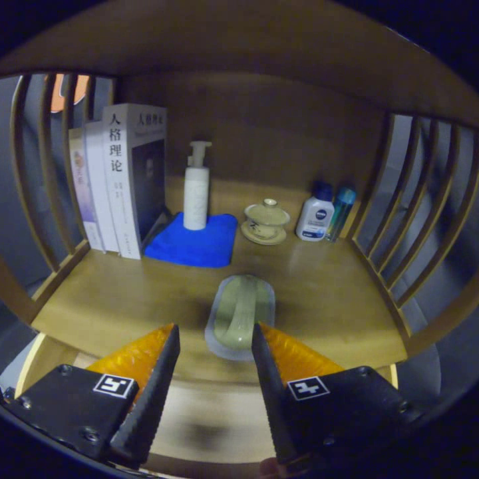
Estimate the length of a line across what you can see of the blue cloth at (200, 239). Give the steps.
Real size ≈ 13.1 cm
Opposite edges: (154, 237), (233, 241)
Size in the image = √((233 − 154)² + (241 − 237)²) = 79 px
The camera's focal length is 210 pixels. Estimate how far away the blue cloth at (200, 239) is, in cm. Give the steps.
Distance = focal length × real size ÷ size in the image = 210 × 13.1 ÷ 79 = 34.8 cm
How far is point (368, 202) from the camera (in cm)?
36.5
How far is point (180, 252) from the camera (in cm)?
32.6
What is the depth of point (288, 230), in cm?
44.5
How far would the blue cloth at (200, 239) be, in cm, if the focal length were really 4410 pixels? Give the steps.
Distance = focal length × real size ÷ size in the image = 4410 × 13.1 ÷ 79 = 731.3 cm
